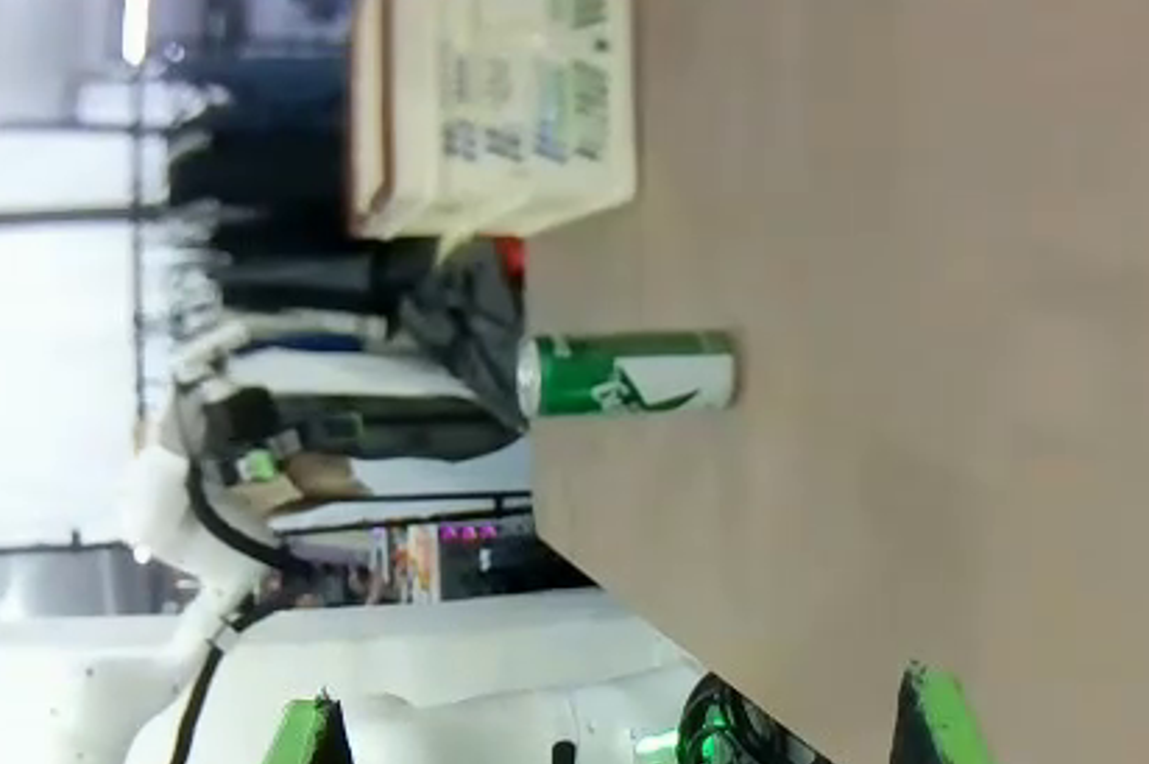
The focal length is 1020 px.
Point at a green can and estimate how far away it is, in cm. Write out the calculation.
Position in the image: (606, 372)
Edge pixels: (517, 377), (734, 370)
Apparent span = sqrt((734 - 517)^2 + (377 - 370)^2) = 217 px
True span: about 14.0 cm
Distance from the camera = focal length * true span / apparent span = 1020 * 14.0 / 217 = 65.8 cm
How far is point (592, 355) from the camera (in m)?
0.627
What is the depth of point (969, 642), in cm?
42.5
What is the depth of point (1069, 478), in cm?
36.4
